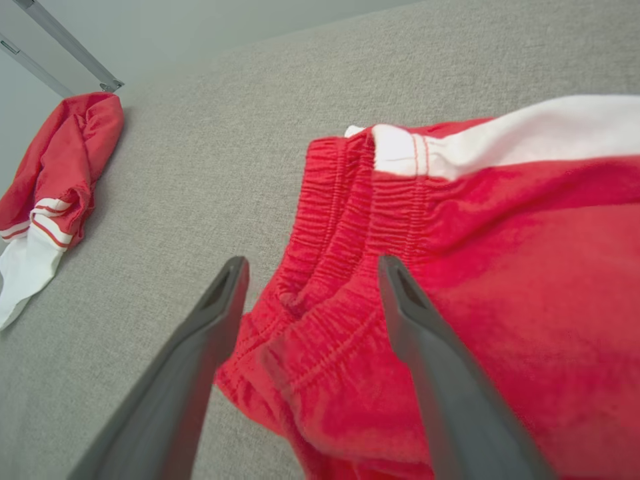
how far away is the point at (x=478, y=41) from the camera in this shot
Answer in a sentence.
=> The picture puts the point at (x=478, y=41) at a depth of 19.6 cm.
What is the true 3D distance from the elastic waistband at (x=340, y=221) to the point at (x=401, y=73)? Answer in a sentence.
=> The actual distance between the elastic waistband at (x=340, y=221) and the point at (x=401, y=73) is close to 12.9 cm.
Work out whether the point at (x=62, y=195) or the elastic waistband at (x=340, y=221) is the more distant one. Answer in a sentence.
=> Of the pair the point at (x=62, y=195) and the elastic waistband at (x=340, y=221), the one farther out is the point at (x=62, y=195).
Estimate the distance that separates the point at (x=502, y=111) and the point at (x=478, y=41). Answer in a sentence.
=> As the crow flies, the point at (x=502, y=111) to the point at (x=478, y=41) is 6.5 cm.
